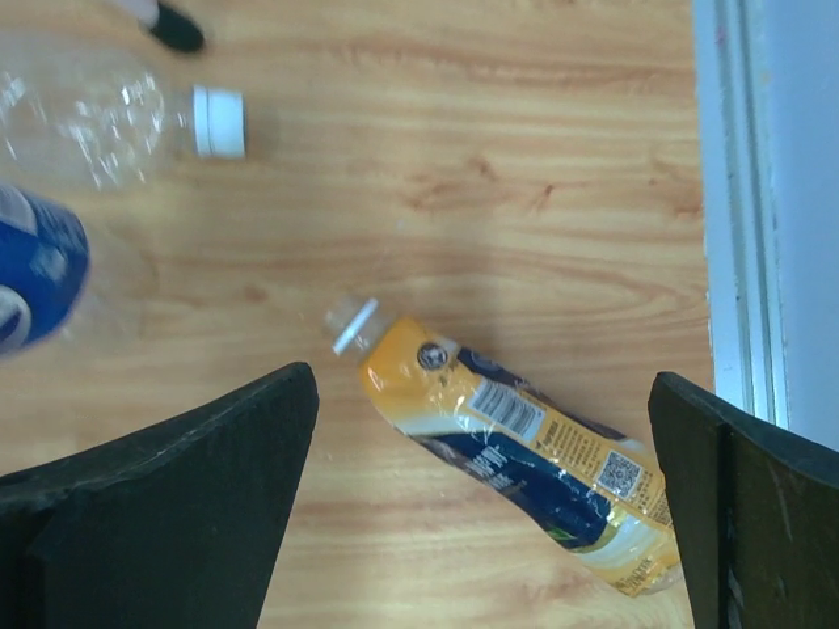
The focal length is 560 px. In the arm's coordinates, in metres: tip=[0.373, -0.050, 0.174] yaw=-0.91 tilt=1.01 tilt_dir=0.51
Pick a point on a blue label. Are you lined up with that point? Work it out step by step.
Blue label: pixel (20, 239)
Spot straight below the gripper: (438, 377)
Error right in the image ≈ -0.137 m
Error up in the image ≈ 0.043 m
Image right, in the arm's axes = (cos(yaw), sin(yaw)) = (cos(-0.91), sin(-0.91)) = (0.614, -0.790)
Image up, in the arm's axes = (-sin(yaw), cos(yaw)) = (0.790, 0.614)
Move = error right × image right + error up × image up = -0.137 × (0.614, -0.790) + 0.043 × (0.790, 0.614) = (-0.050, 0.135) m
Target = tip + move = (0.373, -0.050) + (-0.050, 0.135) = (0.323, 0.085) m
Distance to move = √((-0.050)² + 0.135²) = 0.144 m
Lined up (within 0.02 m)? 0.144 ≥ 0.02, so no
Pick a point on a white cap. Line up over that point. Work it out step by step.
White cap: pixel (216, 104)
Spot straight below the gripper: (438, 377)
Error right in the image ≈ -0.102 m
Error up in the image ≈ 0.128 m
Image right, in the arm's axes = (cos(yaw), sin(yaw)) = (cos(-0.91), sin(-0.91)) = (0.614, -0.790)
Image up, in the arm's axes = (-sin(yaw), cos(yaw)) = (0.790, 0.614)
Move = error right × image right + error up × image up = -0.102 × (0.614, -0.790) + 0.128 × (0.790, 0.614) = (0.038, 0.159) m
Target = tip + move = (0.373, -0.050) + (0.038, 0.159) = (0.411, 0.109) m
Distance to move = √(0.038² + 0.159²) = 0.163 m
Lined up before moving (within 0.02 m)? 0.163 ≥ 0.02, so no
